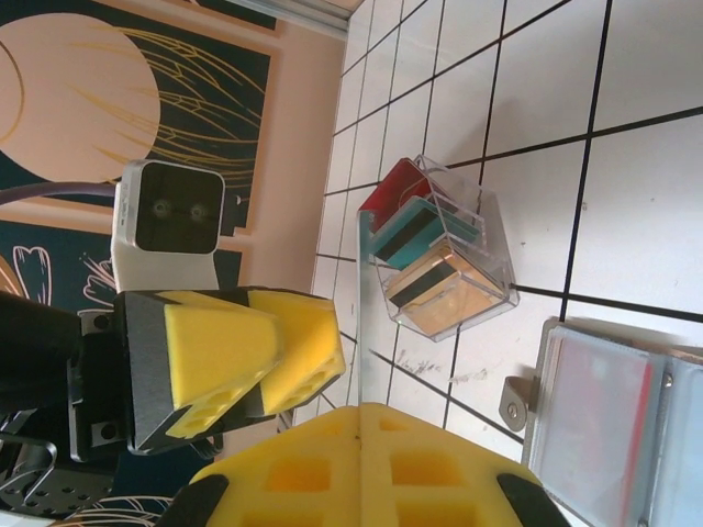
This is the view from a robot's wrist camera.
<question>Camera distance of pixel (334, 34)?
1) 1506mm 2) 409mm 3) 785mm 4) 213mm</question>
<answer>3</answer>
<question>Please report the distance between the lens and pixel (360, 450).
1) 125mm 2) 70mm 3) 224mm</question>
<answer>2</answer>
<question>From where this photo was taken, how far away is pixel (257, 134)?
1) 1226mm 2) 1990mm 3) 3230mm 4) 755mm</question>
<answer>4</answer>
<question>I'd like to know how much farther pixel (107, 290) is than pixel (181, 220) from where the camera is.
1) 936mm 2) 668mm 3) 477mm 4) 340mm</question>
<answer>3</answer>
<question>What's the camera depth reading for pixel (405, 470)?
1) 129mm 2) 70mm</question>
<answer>2</answer>
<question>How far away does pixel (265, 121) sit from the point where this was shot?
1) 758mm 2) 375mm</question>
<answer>1</answer>
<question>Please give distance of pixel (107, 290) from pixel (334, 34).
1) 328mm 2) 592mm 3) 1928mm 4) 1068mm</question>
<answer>2</answer>
